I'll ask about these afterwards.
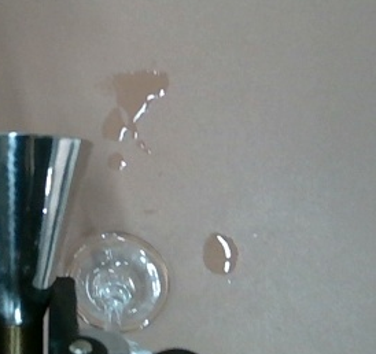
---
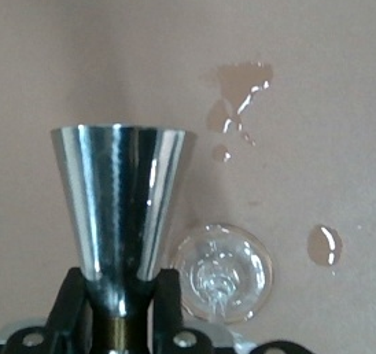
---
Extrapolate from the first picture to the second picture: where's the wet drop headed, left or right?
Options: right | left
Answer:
right
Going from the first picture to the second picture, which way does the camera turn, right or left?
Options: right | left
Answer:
left
